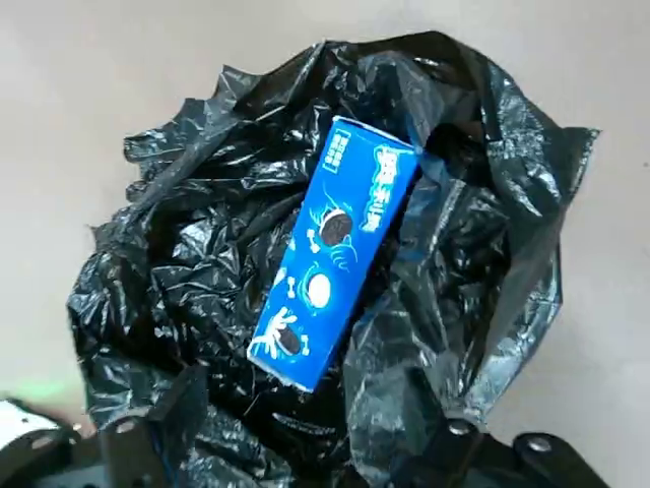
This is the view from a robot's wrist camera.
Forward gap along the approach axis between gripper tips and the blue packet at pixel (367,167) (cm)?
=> about 7.7 cm
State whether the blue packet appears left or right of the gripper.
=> right
